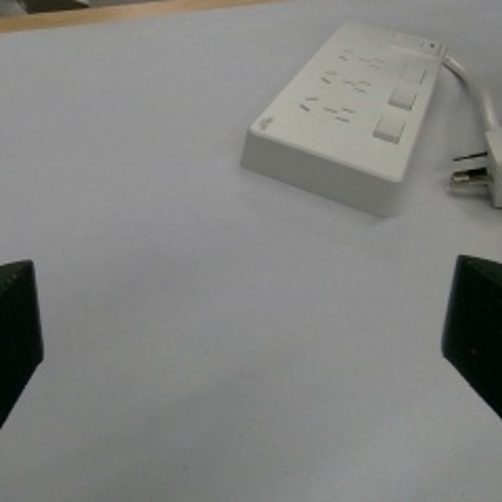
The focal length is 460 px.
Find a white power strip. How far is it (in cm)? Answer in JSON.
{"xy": [331, 137], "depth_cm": 25.3}
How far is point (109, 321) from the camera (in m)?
0.186
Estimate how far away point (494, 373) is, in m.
0.084
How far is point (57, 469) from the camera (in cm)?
14.5
